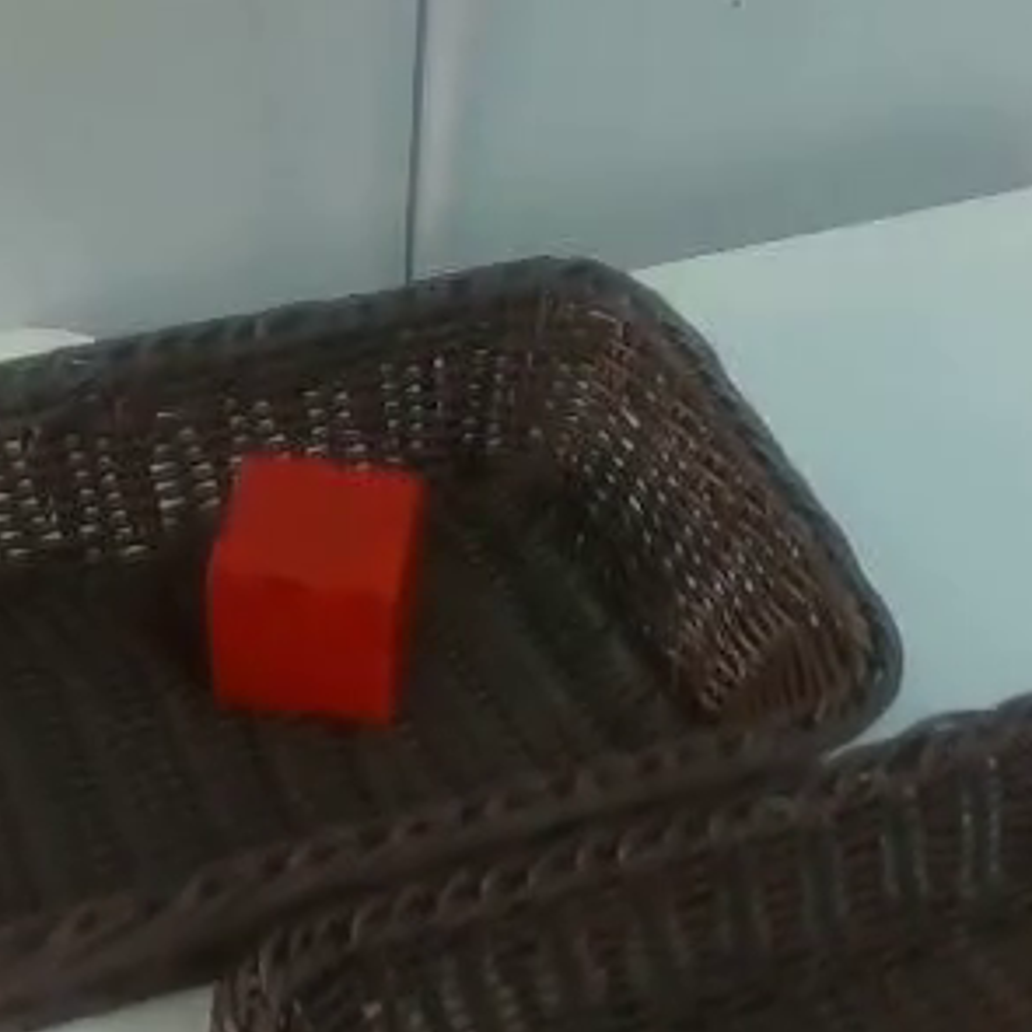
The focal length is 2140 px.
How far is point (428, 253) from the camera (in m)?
0.728
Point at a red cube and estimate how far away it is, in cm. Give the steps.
Pixel: (309, 575)
Edge pixels: (294, 710), (325, 464)
Size in pixels = sqrt((325 - 294)**2 + (710 - 464)**2) = 248 px
Physical size ~ 6.5 cm
Distance = focal length * physical size / size in pixels = 2140 * 6.5 / 248 = 56.1 cm
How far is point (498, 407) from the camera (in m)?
0.633
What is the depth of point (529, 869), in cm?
49.6
